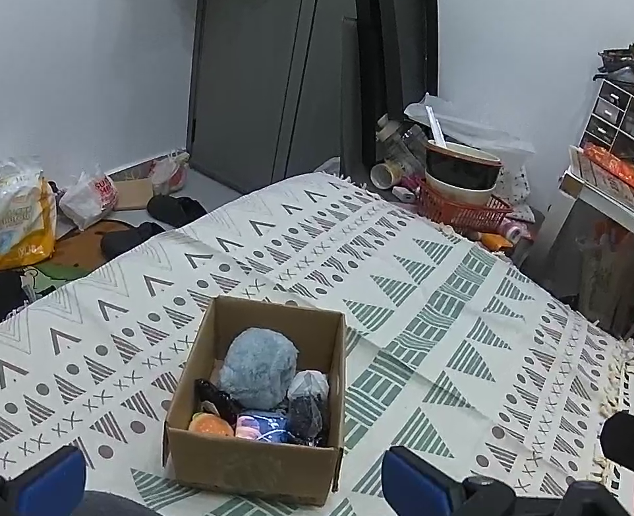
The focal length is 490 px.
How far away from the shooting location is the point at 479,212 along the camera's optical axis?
96.4 cm

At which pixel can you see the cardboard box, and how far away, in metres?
[254, 416], 0.461 metres

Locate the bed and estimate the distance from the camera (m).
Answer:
[439, 324], 0.710 m

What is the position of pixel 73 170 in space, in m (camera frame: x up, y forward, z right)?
(0.320, 1.503, -0.805)

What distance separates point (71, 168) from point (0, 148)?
289 millimetres

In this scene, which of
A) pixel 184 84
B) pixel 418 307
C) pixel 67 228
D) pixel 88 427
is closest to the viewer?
pixel 88 427

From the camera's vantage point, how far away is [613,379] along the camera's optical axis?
27.44 inches

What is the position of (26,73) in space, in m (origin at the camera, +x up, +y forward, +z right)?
(0.583, 1.197, -0.819)

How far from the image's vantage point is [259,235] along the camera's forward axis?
81.5 centimetres

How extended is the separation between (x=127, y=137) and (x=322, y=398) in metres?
1.473

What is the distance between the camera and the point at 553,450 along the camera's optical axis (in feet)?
1.818

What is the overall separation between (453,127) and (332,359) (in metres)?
0.697

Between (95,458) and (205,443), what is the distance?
0.495 feet

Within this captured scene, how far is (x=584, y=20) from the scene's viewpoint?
0.990m

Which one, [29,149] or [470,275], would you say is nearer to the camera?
[470,275]

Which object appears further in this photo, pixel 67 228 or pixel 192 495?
pixel 67 228

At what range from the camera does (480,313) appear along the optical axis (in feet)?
2.459

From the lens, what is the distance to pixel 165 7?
152.0 centimetres

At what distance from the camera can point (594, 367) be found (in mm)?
709
